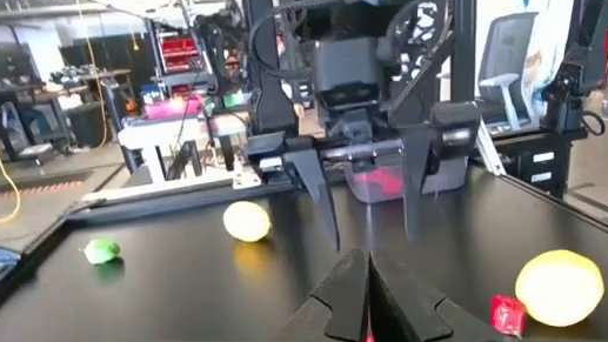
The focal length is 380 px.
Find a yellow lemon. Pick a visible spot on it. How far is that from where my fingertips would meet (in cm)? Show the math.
Where the fingertips would meet: at (370, 268), depth ≈ 11.0 cm
Yellow lemon: at (559, 282), depth ≈ 29.9 cm
Ahead = object depth − fingertip depth = 29.9 − 11.0 = 18.9 cm
Right of the fingertips ≈ 16.7 cm
Down from the fingertips ≈ 4.5 cm
Straight-line distance = √(ahead² + right² + down²) = √(18.9² + 16.7² + 4.5²) = 25.6 cm
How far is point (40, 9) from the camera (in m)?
3.936
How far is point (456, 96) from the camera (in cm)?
69.7
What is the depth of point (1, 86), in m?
3.979
